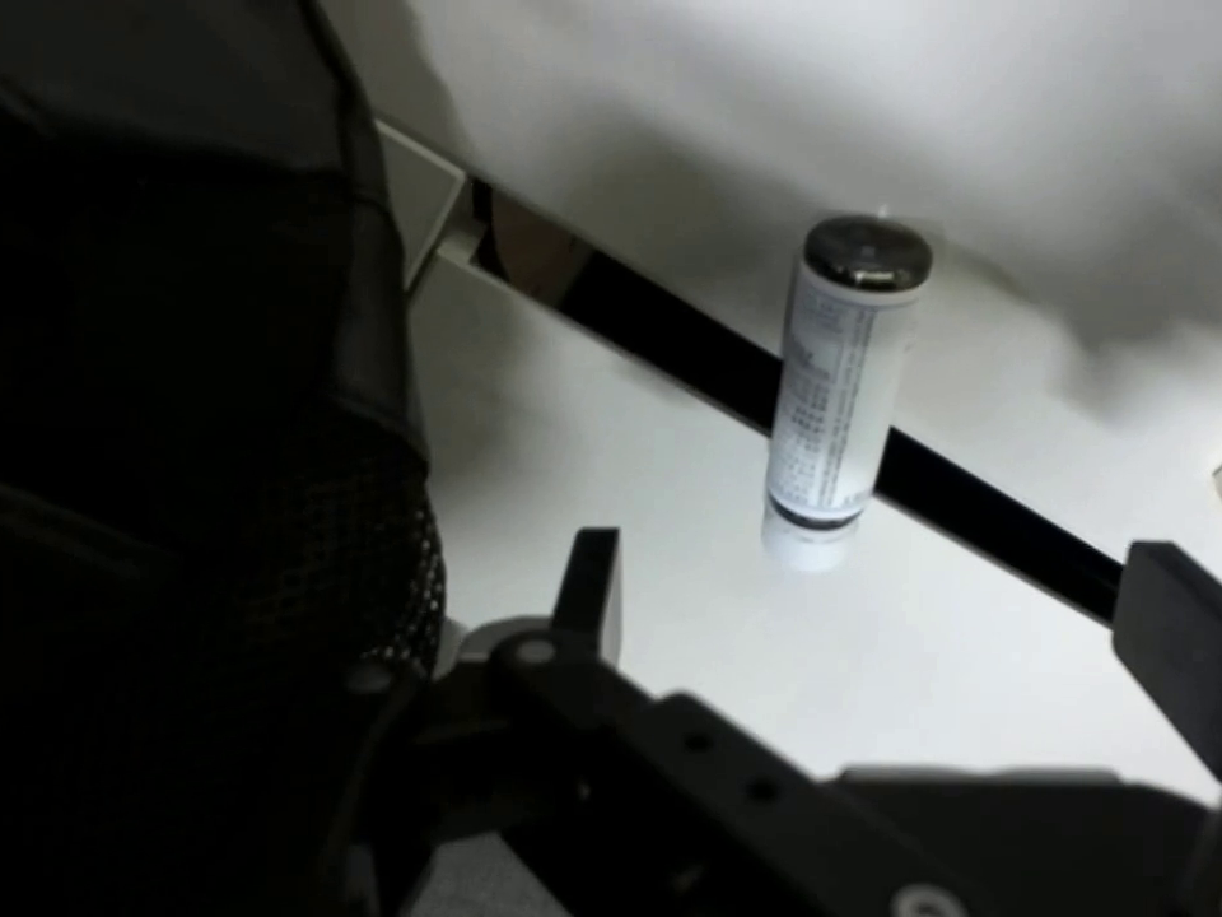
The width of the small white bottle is 2.4 centimetres.
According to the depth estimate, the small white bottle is 17.2 centimetres from the camera.
